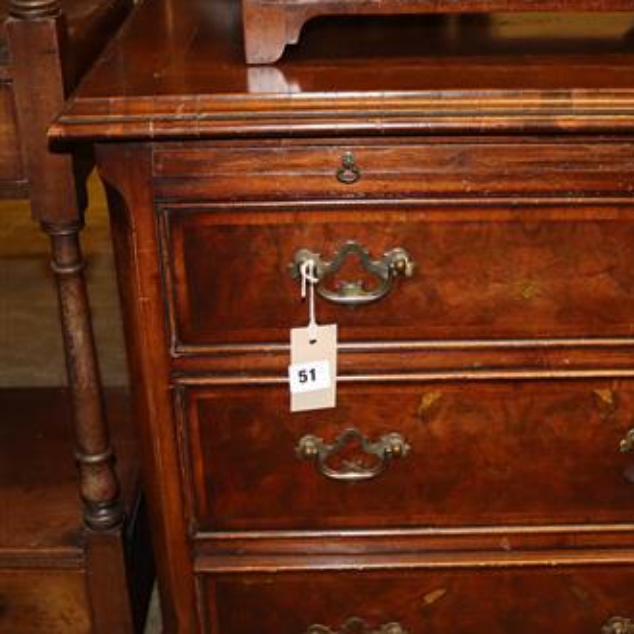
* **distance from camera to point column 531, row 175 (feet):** 4.3
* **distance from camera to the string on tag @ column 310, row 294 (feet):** 4.4
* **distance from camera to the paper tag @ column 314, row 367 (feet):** 4.5
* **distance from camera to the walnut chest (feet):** 4.5
